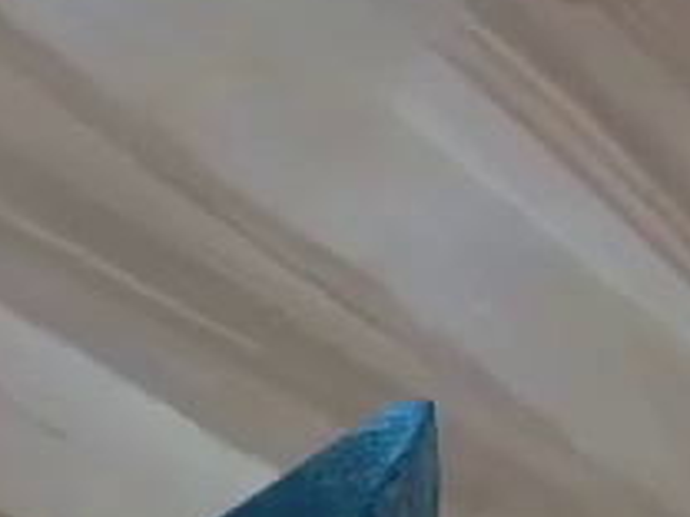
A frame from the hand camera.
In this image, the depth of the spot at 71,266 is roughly 0.263 m.
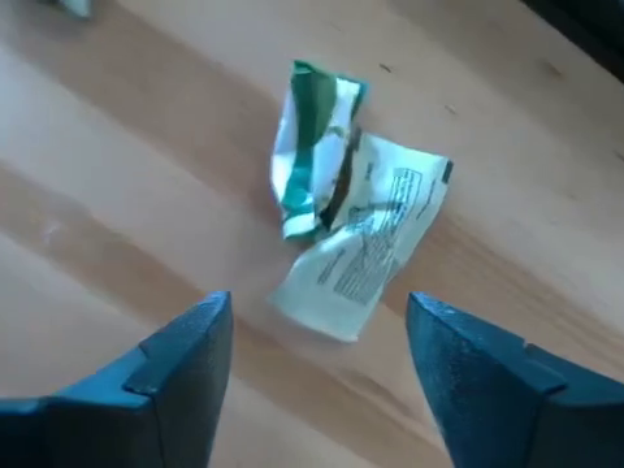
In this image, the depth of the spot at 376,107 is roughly 0.127 m.
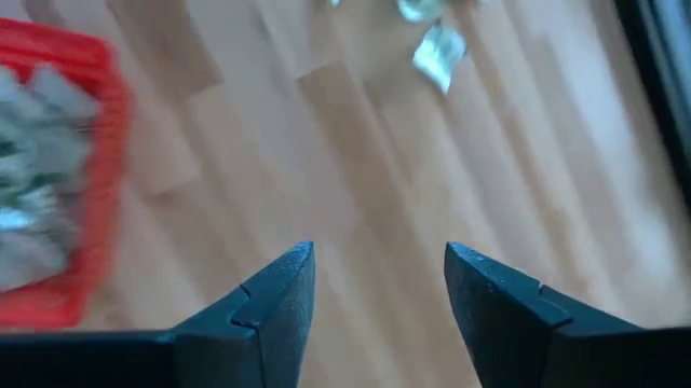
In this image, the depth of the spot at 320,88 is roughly 0.257 m.
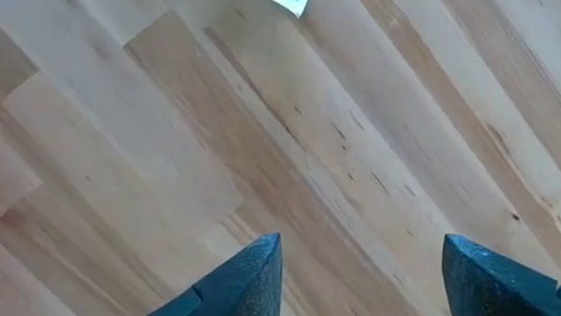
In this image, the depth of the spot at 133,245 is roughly 0.275 m.
